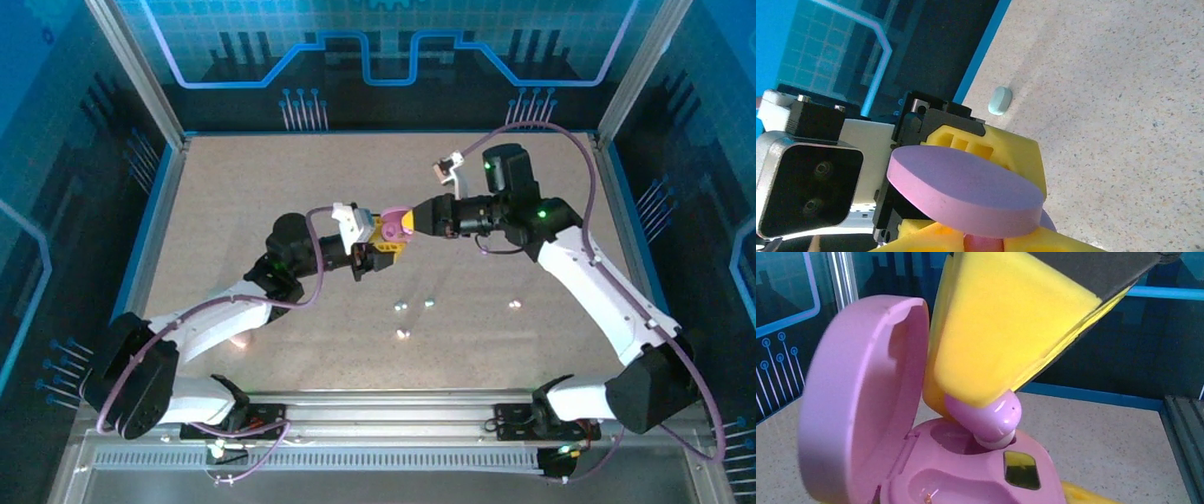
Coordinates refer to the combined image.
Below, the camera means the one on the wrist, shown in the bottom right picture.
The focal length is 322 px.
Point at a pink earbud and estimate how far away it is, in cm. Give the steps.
Pixel: (990, 420)
Edge pixels: (959, 423), (1020, 419)
Apparent span = √((1020 − 959)² + (423 − 419)²) = 61 px
Physical span ≈ 1.6 cm
Depth = focal length × physical span ÷ apparent span = 322 × 1.6 ÷ 61 = 8.4 cm
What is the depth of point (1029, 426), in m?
0.57
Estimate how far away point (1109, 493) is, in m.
0.43
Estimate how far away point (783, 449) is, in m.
0.52
